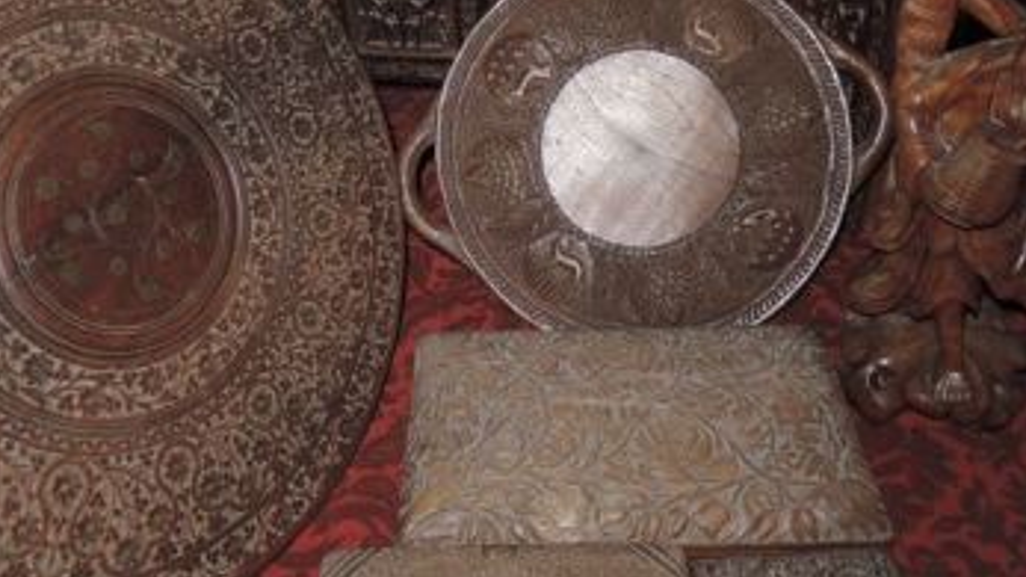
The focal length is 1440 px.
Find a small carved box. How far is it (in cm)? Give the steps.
Location: (634, 442)
Endpoints: (409, 436), (858, 448)
Apparent span = sqrt((858 - 409)^2 + (448 - 436)^2) = 449 px
Real span: about 22.0 cm
Depth = focal length * real span / apparent span = 1440 * 22.0 / 449 = 70.6 cm
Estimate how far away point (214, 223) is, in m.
0.769
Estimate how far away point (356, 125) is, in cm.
82.4
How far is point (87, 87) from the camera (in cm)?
72.5
